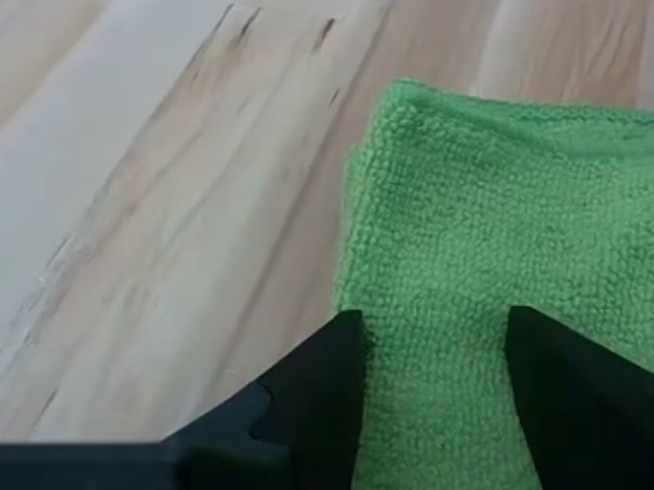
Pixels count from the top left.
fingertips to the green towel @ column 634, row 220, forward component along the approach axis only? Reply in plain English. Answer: Approximately 2 cm.
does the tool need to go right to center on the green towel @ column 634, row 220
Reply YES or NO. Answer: YES.
